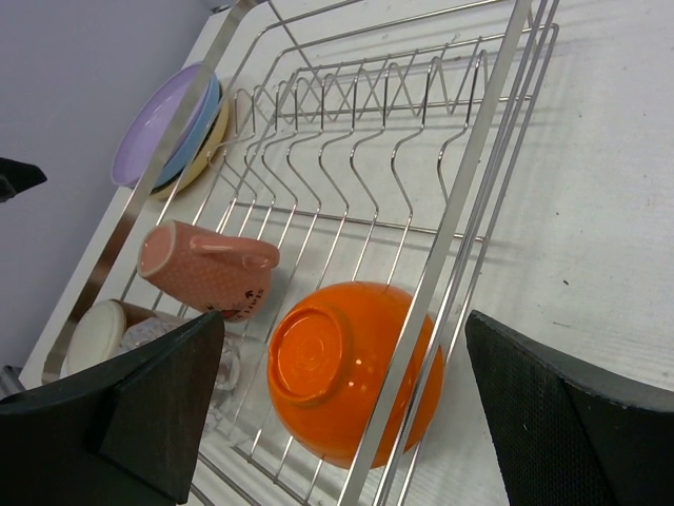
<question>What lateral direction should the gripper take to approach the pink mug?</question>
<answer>left</answer>
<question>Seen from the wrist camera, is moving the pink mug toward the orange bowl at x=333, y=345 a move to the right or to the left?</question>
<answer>right</answer>
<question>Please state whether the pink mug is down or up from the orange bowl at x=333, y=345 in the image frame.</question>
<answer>up</answer>
